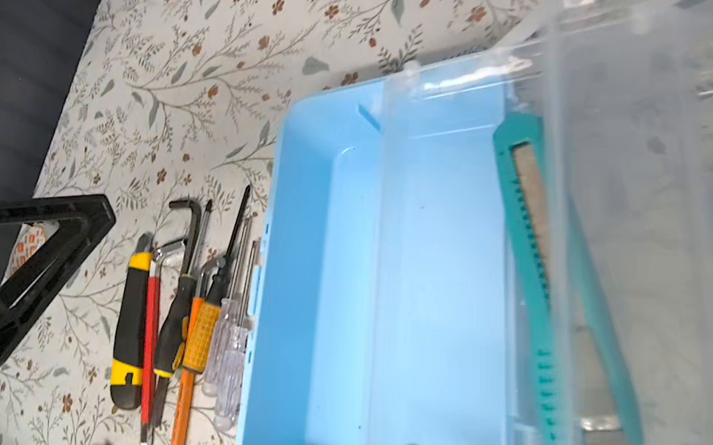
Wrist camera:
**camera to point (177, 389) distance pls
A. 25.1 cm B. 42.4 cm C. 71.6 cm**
B

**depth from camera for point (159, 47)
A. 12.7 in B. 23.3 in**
B

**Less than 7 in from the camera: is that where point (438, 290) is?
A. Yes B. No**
B

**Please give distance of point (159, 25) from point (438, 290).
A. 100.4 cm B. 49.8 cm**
B

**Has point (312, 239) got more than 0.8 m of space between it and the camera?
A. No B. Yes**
A

